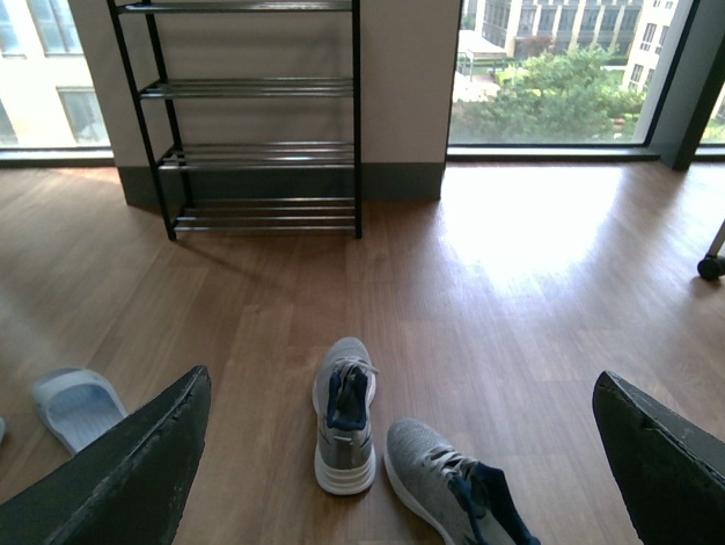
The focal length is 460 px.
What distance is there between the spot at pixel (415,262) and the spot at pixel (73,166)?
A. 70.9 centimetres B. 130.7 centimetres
B
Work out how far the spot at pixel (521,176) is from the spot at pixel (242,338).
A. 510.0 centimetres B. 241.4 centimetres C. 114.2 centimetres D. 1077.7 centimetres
C
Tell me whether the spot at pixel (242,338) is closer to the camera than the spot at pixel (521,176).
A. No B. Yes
B
